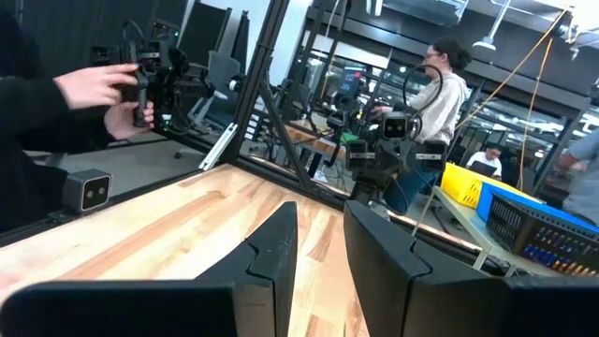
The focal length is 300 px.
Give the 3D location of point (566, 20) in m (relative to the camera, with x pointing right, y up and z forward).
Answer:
(3.068, 1.705, 3.472)

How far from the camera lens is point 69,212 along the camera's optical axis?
39.8cm

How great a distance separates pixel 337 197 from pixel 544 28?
423.7cm

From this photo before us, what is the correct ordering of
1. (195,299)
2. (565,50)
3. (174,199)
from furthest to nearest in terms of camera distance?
(565,50) → (174,199) → (195,299)

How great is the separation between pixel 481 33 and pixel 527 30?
490 millimetres

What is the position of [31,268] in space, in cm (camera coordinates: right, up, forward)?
(-26.2, -9.7, 29.6)

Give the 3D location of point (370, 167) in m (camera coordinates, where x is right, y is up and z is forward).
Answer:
(0.143, 0.004, 0.617)

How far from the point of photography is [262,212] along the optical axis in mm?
610

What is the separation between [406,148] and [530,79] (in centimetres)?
413.8

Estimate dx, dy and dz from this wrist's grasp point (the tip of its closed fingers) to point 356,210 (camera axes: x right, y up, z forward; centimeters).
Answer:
(0.8, 0.5, -0.8)

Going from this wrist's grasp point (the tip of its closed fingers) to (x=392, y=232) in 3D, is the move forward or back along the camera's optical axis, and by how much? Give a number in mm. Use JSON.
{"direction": "back", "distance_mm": 28}

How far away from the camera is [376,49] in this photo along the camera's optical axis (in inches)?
157.39

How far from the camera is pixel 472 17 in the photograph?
3722 millimetres

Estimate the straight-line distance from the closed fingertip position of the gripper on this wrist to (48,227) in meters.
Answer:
0.396

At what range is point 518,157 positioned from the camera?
12.284ft

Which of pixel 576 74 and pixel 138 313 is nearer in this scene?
pixel 138 313

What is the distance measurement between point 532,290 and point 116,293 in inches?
1.90

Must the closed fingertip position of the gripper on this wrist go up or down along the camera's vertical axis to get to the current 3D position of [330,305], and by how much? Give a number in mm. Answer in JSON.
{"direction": "down", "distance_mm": 162}

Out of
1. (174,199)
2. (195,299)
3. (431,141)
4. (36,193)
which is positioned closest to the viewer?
(195,299)

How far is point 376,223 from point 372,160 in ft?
1.738

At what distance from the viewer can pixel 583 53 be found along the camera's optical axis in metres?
3.474

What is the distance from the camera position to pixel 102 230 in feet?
1.260

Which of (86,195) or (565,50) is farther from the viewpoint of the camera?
(565,50)

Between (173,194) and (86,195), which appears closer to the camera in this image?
(86,195)

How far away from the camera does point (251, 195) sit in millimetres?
670

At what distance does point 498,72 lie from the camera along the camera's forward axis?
3.709 m

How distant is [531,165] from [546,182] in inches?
11.18
